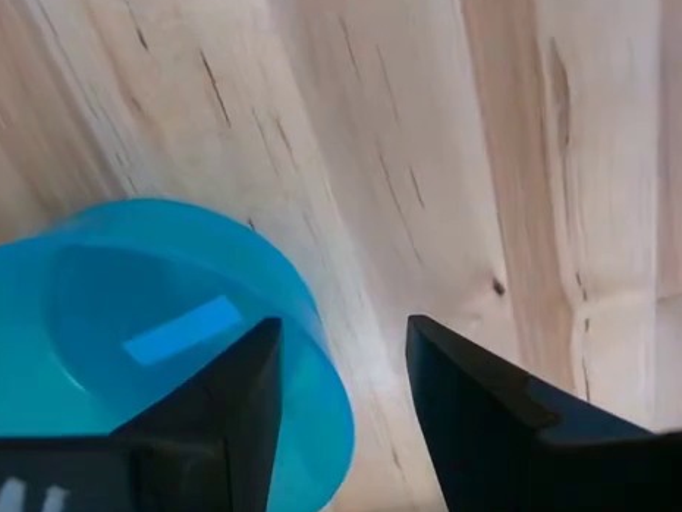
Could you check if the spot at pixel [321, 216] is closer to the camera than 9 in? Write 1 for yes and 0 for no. 1
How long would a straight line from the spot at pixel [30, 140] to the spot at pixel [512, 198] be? Close to 5.5 in.
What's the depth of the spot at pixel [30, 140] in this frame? I'd estimate 5.0 in.
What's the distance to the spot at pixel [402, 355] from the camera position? The camera is 6.7 in from the spot at pixel [402, 355].
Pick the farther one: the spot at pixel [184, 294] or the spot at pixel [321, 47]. the spot at pixel [184, 294]
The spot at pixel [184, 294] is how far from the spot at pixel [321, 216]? Estimated: 2.1 in.
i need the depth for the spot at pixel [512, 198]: Estimated at 5.6 in.
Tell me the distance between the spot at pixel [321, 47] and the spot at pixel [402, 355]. 4.2 in
